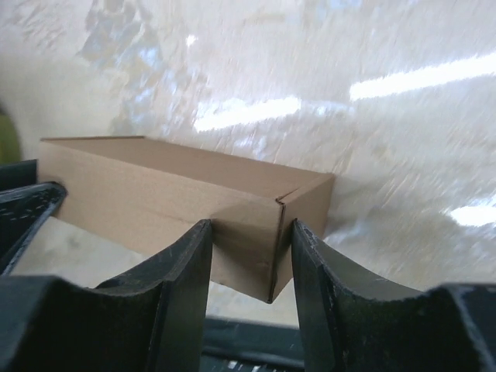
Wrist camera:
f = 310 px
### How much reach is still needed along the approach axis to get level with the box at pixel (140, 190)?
25 millimetres

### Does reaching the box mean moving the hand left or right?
left

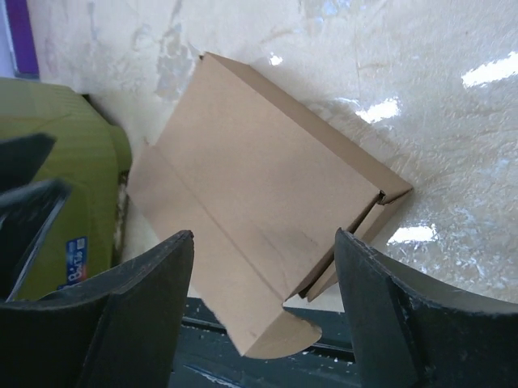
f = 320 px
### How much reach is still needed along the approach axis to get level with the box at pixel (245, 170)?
73 millimetres

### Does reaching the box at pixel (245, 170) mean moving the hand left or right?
left

